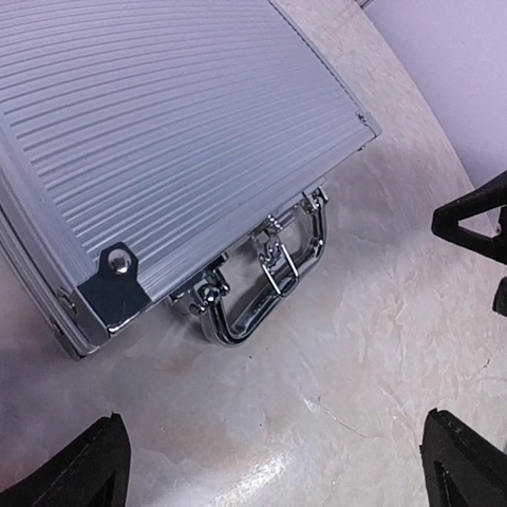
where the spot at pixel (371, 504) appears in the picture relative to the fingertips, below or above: below
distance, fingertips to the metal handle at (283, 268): 10.8 cm
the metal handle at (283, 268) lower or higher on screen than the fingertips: higher
